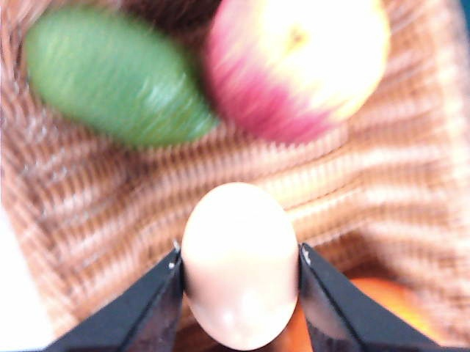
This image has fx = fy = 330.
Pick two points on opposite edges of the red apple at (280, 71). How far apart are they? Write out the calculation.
Real span ≈ 6.9 cm
Edge pixels: (205, 71), (383, 71)
Span in pixels = 383 - 205 = 178 px
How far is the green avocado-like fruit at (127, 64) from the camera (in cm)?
14.1
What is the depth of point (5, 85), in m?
0.139
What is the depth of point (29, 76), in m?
0.133
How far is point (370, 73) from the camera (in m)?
0.125
